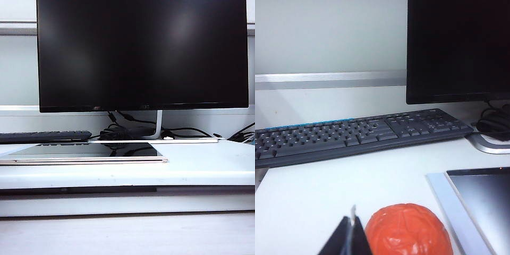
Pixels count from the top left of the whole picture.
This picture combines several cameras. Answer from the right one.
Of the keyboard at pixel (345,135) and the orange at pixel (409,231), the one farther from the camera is the keyboard.
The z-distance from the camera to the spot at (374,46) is 58.9 centimeters.
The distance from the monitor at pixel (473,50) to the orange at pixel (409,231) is 31.9 centimeters.
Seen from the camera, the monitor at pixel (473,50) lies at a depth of 39.6 centimeters.
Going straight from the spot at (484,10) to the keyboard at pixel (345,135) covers 30.1 centimeters.
